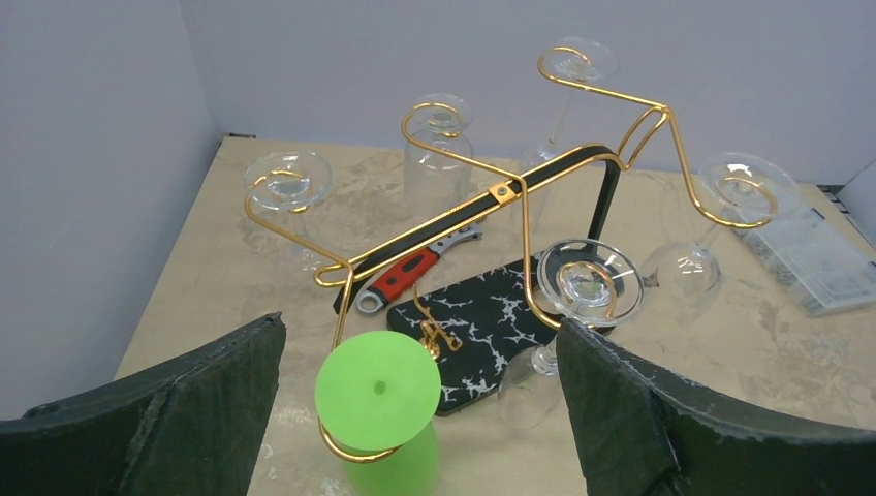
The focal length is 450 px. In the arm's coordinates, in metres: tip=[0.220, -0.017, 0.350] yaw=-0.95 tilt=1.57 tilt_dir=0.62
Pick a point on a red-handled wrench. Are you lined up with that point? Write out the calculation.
Red-handled wrench: pixel (381, 293)
Spot straight below the gripper: (401, 450)
Error right in the image ≈ -0.030 m
Error up in the image ≈ 0.244 m
Image right, in the arm's axes = (cos(yaw), sin(yaw)) = (cos(-0.95), sin(-0.95)) = (0.582, -0.813)
Image up, in the arm's axes = (-sin(yaw), cos(yaw)) = (0.813, 0.582)
Move = error right × image right + error up × image up = -0.030 × (0.582, -0.813) + 0.244 × (0.813, 0.582) = (0.181, 0.166) m
Goal = tip + move = (0.220, -0.017) + (0.181, 0.166) = (0.401, 0.149) m
Distance to move = √(0.181² + 0.166²) = 0.246 m
Lined up (within 0.02 m)? 0.246 ≥ 0.02, so no
